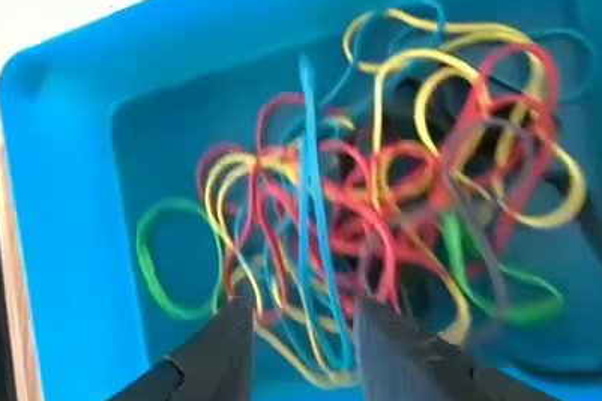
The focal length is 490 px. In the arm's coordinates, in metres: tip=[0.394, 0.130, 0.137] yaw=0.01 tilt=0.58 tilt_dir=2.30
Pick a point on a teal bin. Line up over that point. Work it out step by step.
Teal bin: at (63, 215)
Where the gripper would land: (391, 294)
Error right in the image ≈ -0.152 m
Error up in the image ≈ 0.039 m
Image right, in the arm's axes = (cos(yaw), sin(yaw)) = (cos(0.01), sin(0.01)) = (1.000, 0.010)
Image up, in the arm's axes = (-sin(yaw), cos(yaw)) = (-0.010, 1.000)
Move = error right × image right + error up × image up = -0.152 × (1.000, 0.010) + 0.039 × (-0.010, 1.000) = (-0.152, 0.037) m
New position = tip + move = (0.394, 0.130) + (-0.152, 0.037) = (0.242, 0.167) m
Length of the move = √((-0.152)² + 0.037²) = 0.156 m
Lined up before moving (within 0.02 m)? 0.156 ≥ 0.02, so no
